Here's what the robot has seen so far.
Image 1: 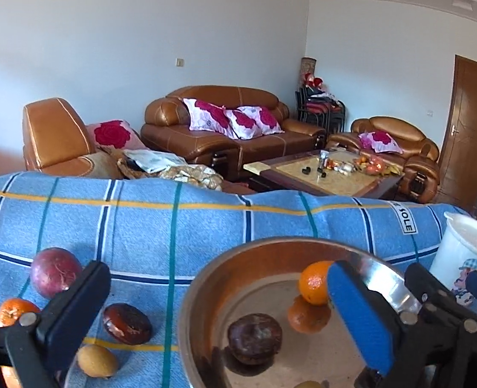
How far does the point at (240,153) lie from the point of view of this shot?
222 cm
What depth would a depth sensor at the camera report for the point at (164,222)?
26 cm
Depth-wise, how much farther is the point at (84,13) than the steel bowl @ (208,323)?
141 cm
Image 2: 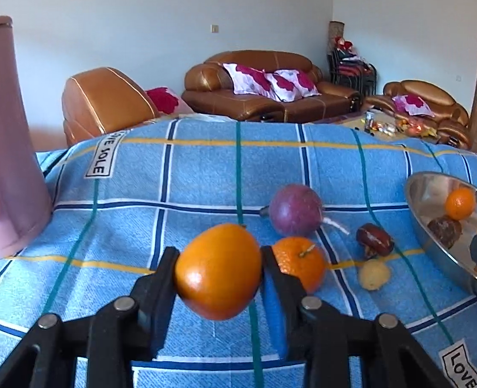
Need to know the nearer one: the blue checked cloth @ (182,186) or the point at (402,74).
The blue checked cloth @ (182,186)
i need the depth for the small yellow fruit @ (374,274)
18 cm
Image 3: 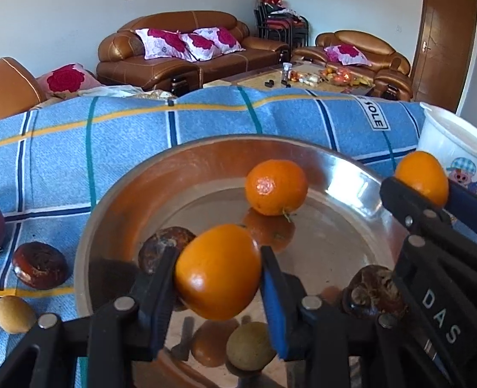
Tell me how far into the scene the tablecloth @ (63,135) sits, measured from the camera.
20 cm
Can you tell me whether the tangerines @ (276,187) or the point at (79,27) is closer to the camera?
The tangerines @ (276,187)
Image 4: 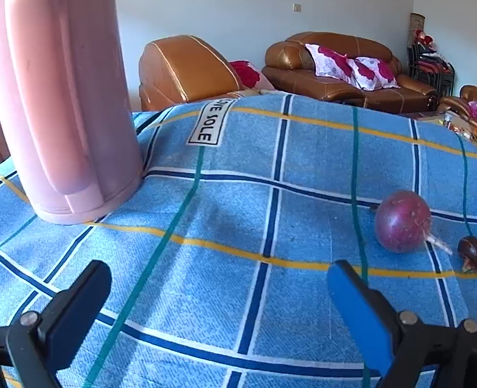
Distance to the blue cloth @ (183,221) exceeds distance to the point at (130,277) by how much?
5 cm
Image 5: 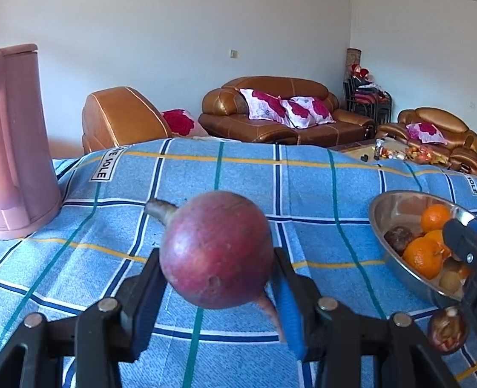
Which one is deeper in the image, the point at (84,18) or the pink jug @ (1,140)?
The point at (84,18)
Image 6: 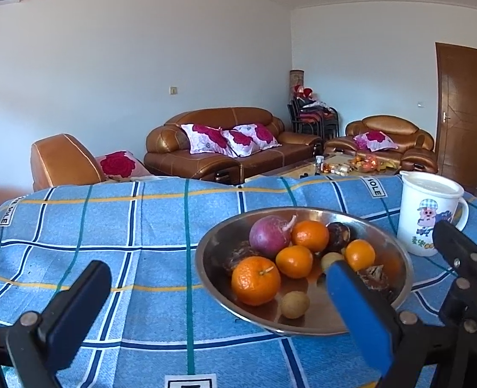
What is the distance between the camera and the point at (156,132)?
257 cm
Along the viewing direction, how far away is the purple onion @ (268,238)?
29 cm
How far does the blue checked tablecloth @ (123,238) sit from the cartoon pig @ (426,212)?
41 cm
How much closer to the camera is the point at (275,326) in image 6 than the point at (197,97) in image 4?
83 cm
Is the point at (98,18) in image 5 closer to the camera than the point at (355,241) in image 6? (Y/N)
N
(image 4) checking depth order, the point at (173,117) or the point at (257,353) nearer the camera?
The point at (257,353)
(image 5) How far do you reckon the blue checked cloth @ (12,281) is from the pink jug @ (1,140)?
14 cm
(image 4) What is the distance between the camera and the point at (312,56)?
207 cm
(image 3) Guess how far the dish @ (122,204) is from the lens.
17 cm
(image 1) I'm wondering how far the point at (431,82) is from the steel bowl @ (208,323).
427 cm
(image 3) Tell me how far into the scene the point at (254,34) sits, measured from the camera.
353 cm
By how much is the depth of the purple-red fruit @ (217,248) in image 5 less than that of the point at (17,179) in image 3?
10 cm
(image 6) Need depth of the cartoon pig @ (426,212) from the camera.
27 cm
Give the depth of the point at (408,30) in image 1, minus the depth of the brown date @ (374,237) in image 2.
256 cm
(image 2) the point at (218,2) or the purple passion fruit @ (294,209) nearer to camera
The purple passion fruit @ (294,209)
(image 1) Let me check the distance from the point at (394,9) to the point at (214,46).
302 cm
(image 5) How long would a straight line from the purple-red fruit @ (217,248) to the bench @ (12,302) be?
22 cm
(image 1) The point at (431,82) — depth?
282 cm
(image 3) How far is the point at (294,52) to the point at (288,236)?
335 cm
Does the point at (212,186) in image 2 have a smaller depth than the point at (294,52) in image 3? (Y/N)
Y
